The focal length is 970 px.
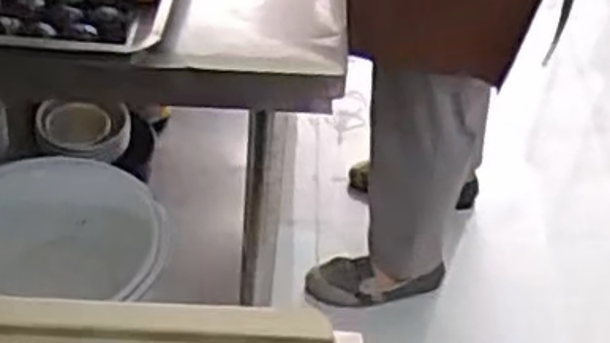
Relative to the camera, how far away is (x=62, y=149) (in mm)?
1639

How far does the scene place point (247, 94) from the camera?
3.492ft

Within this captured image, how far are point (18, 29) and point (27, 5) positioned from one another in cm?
4.4

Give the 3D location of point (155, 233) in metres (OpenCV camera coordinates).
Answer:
(-0.253, 0.104, 1.619)

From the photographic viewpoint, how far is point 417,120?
1567mm

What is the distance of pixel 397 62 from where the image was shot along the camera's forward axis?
1.434 metres

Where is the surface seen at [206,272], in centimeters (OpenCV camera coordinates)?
(-17.3, 17.6, 167.0)

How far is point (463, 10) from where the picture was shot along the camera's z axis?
137.1cm

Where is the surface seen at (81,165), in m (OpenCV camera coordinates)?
(-0.378, -0.012, 1.604)

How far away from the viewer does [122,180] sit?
5.341 ft

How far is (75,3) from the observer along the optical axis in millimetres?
1049

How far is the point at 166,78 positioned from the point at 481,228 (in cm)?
118.7

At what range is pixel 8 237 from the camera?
1499 mm

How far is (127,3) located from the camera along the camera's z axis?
1.071m
